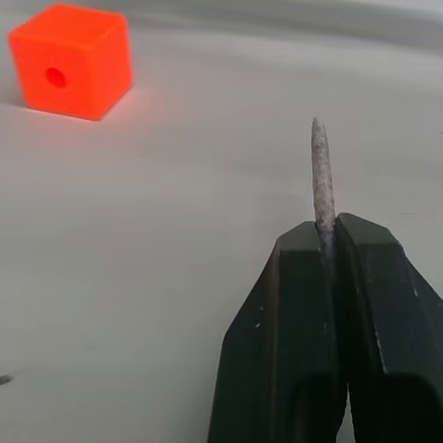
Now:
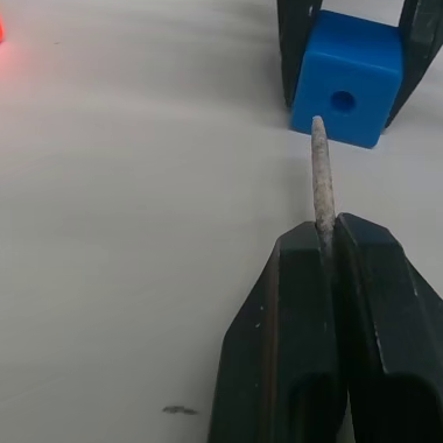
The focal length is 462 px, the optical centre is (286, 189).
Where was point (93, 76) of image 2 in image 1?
[206, 118]
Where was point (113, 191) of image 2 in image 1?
[231, 217]
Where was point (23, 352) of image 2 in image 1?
[168, 347]
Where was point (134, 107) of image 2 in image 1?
[242, 146]
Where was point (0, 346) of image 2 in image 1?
[149, 340]
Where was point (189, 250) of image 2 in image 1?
hidden
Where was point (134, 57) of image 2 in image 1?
[239, 102]
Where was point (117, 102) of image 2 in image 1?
[227, 140]
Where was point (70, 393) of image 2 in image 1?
[207, 383]
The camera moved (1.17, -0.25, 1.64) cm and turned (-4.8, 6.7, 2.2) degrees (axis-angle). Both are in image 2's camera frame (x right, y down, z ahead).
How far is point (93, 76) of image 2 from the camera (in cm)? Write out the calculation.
Match in image 1: (206, 118)
Lens distortion: small
Without the rotation = (206, 118) rotated by (4.8, -6.7, -2.2) degrees = (143, 79)
Parallax in x = 143 - 93 = 50 px
Pixels from centre = 143 - 286 = -143 px
Depth = (focal length * move right - pixels from centre * move ahead) / parallax = (462 * 1.17 - (-143) * 1.64) / 50 = (540.54 - (-234.52)) / 50 = 775.06 / 50 = 15.5 cm
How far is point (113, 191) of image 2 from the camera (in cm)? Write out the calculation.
Match in image 1: (231, 217)
Lens distortion: small
Without the rotation = (231, 217) rotated by (4.8, -6.7, -2.2) degrees = (176, 182)
Parallax in x = 176 - 113 = 63 px
Pixels from centre = 176 - 286 = -110 px
Depth = (focal length * move right - pixels from centre * move ahead) / parallax = (462 * 1.17 - (-110) * 1.64) / 63 = (540.54 - (-180.4)) / 63 = 720.94 / 63 = 11.4 cm
